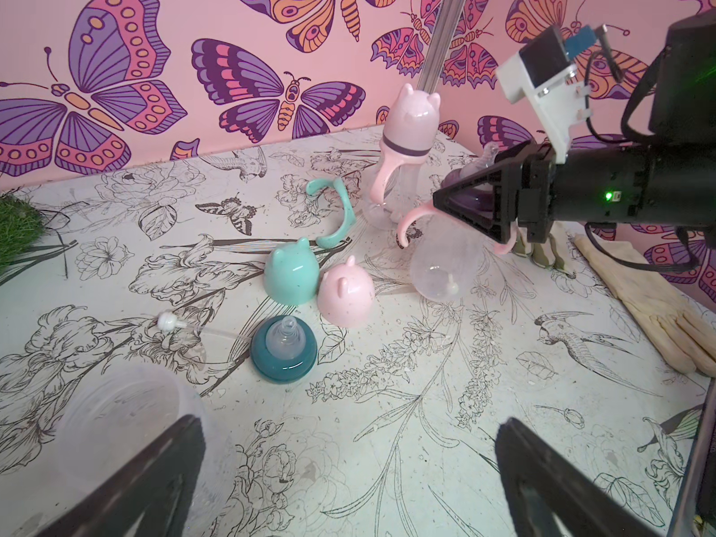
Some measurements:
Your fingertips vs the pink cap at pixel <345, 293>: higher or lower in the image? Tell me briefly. The fingertips are lower in the image.
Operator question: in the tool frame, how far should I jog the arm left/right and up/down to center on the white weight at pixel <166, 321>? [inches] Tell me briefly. Shift 7.3 in left and 3.8 in down.
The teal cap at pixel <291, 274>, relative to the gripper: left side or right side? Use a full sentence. Compared with the jaws, the teal cap at pixel <291, 274> is off to the left.
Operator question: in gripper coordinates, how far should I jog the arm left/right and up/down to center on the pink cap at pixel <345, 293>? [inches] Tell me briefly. Go 0.3 in left and 3.5 in down.
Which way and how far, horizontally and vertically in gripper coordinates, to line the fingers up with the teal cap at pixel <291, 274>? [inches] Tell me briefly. The gripper should go 2.6 in left and 3.0 in down.
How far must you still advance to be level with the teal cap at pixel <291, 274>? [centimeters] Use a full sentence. In the gripper's forward direction, the gap from the tips to the teal cap at pixel <291, 274> measures 23.4 cm.
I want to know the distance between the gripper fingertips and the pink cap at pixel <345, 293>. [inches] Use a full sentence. Right now, the pink cap at pixel <345, 293> is 9.3 in from the gripper tips.
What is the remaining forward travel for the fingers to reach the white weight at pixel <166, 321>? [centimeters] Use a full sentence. The remaining forward travel before the fingers are even with the white weight at pixel <166, 321> is 18.2 cm.
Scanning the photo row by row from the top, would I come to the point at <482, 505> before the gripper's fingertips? No.
